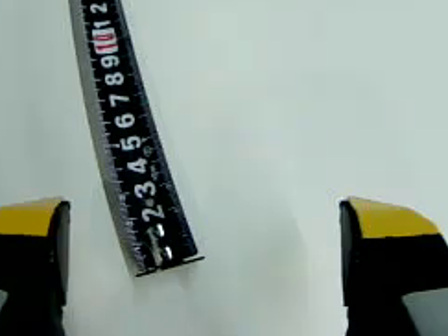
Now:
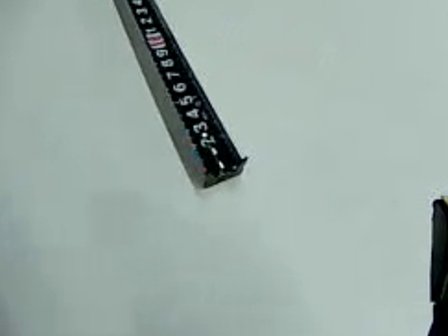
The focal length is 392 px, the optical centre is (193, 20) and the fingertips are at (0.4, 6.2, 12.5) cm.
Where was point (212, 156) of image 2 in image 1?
[156, 238]
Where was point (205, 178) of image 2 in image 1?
[143, 265]
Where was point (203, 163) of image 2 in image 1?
[140, 246]
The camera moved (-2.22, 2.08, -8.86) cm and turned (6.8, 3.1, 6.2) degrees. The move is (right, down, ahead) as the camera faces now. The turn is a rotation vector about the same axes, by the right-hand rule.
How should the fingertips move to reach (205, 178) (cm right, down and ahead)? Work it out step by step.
In image 1: (143, 265)
Lens distortion: too large to triangulate
Estimated depth ≈ 20.5 cm
Right of the camera ≈ 0.7 cm
Down from the camera ≈ 8.7 cm
Offset = (right, down, depth) - fingertips = (0.7, 8.7, 20.5) - (0.4, 6.2, 12.5) = (0.3, 2.5, 8.0) cm
Would the fingertips close on that exact spot? no
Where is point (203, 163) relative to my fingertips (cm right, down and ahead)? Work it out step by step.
In image 1: (140, 246)
Lens distortion: too large to triangulate
Estimated depth ≈ 20.5 cm
Right of the camera ≈ 0.6 cm
Down from the camera ≈ 7.8 cm
Offset = (right, down, depth) - fingertips = (0.6, 7.8, 20.5) - (0.4, 6.2, 12.5) = (0.2, 1.6, 8.0) cm
Would the fingertips close on that exact spot? no
